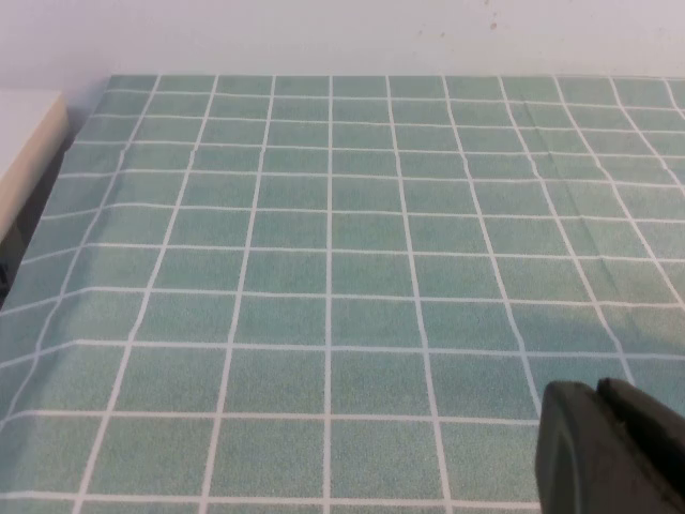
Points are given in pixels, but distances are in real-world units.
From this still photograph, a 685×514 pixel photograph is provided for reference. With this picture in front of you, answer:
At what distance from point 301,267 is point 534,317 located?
0.132 meters

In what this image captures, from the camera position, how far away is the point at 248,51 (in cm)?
55.7

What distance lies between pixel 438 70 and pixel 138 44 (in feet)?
0.839

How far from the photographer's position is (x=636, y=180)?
454 millimetres

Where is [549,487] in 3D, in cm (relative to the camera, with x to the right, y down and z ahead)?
(3.4, 3.7, 10.9)

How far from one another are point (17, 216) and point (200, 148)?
138 mm

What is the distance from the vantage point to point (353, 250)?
38.8 centimetres

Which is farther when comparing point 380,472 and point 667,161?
point 667,161

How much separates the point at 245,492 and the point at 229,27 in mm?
404

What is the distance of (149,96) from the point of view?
1.758ft

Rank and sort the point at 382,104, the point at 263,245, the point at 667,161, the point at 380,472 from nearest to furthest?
the point at 380,472, the point at 263,245, the point at 667,161, the point at 382,104

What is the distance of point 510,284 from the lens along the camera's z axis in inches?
14.45

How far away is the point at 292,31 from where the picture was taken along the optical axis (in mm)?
546

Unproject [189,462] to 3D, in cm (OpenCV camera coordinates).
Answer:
(-6.5, 8.3, 27.3)

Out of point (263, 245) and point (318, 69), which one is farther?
point (318, 69)

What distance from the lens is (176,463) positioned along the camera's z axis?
0.895 feet

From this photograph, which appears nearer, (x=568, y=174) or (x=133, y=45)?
(x=568, y=174)

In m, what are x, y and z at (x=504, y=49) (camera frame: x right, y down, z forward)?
(0.137, -0.184, 0.563)

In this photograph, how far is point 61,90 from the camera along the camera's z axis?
573 millimetres

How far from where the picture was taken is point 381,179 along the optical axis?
1.477ft

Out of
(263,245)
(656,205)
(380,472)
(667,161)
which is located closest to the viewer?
(380,472)

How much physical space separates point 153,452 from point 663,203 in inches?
13.78

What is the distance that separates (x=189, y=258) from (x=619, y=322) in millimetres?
239
